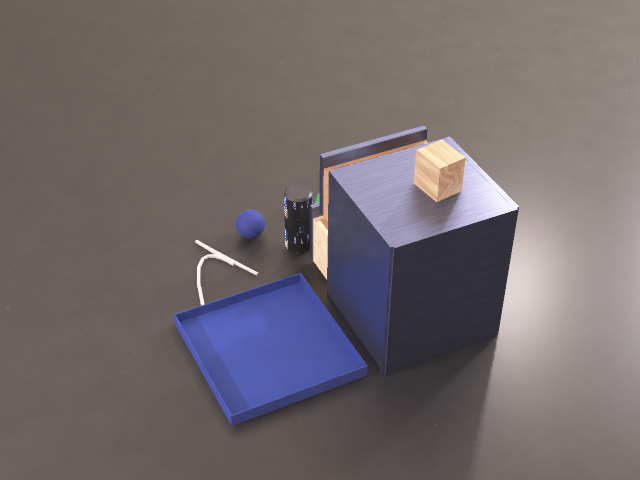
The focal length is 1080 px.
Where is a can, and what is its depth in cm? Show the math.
Location: (297, 218)
Opposite edges: (284, 219), (309, 219)
Size in pixels = 309 − 284 = 25 px
True size ≈ 4.7 cm
Distance from the camera = focal length × true size ÷ size in pixels = 1080 × 4.7 ÷ 25 = 203.0 cm
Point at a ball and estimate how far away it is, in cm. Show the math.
Location: (250, 224)
Opposite edges: (250, 209), (250, 238)
Size in pixels = 238 − 209 = 29 px
True size ≈ 5.6 cm
Distance from the camera = focal length × true size ÷ size in pixels = 1080 × 5.6 ÷ 29 = 208.6 cm
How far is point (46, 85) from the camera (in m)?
2.525
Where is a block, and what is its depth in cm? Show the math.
Location: (439, 170)
Opposite edges: (436, 201), (442, 140)
Size in pixels = √((442 − 436)² + (201 − 140)²) = 61 px
True size ≈ 10.0 cm
Distance from the camera = focal length × true size ÷ size in pixels = 1080 × 10.0 ÷ 61 = 177.0 cm
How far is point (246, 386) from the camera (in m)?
1.814
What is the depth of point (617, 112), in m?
2.456
